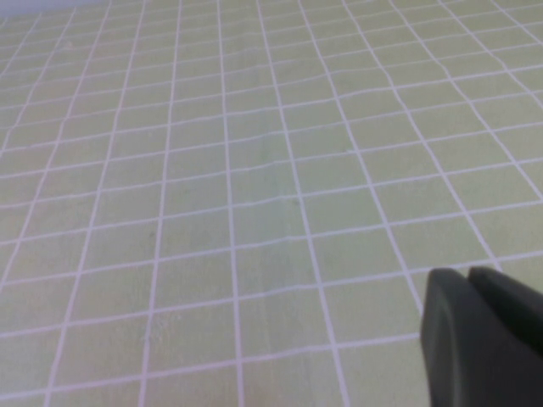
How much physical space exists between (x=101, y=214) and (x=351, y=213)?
0.632 ft

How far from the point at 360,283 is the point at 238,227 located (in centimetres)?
10.0

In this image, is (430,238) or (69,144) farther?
(69,144)

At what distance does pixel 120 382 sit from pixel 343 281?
0.145 metres

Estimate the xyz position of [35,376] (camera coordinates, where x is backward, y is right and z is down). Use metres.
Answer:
(-0.299, -0.135, 0.094)

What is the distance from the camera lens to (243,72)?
0.558 metres

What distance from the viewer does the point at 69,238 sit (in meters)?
0.384

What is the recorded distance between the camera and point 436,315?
0.365 feet

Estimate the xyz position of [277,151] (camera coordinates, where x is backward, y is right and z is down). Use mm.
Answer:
(-441, 6, -54)

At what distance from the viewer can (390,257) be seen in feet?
1.114

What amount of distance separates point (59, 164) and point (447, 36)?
423mm

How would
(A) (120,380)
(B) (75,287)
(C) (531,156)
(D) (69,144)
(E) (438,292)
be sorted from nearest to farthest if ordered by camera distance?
(E) (438,292)
(A) (120,380)
(B) (75,287)
(C) (531,156)
(D) (69,144)

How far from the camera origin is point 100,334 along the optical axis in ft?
1.039

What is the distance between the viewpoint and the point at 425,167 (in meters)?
0.405

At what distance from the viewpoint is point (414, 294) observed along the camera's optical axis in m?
0.315

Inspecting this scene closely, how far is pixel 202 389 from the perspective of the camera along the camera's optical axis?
282 millimetres

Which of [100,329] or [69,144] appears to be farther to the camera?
[69,144]

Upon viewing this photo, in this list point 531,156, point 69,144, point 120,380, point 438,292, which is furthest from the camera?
point 69,144

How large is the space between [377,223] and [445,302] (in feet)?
0.867

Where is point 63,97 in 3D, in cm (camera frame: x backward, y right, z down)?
(-55.4, -22.0, -12.6)

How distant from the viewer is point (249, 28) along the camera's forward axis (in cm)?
64.4

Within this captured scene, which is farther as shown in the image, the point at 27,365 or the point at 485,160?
the point at 485,160

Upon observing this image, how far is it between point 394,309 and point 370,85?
272 millimetres
